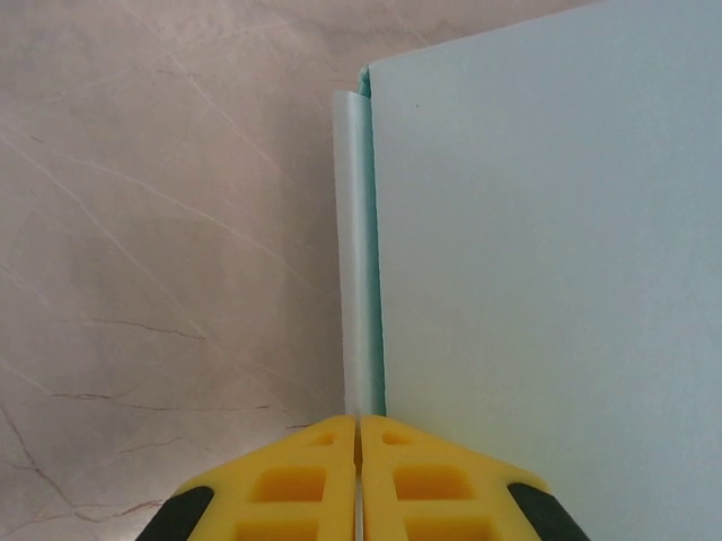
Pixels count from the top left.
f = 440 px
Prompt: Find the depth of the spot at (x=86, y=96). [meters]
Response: Around 0.095 meters

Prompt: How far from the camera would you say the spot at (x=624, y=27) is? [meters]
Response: Around 0.074 meters

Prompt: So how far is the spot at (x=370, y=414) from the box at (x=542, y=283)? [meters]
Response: Around 0.043 meters

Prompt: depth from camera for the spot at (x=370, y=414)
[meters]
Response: Around 0.093 meters

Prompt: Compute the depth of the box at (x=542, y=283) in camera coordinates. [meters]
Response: Around 0.080 meters

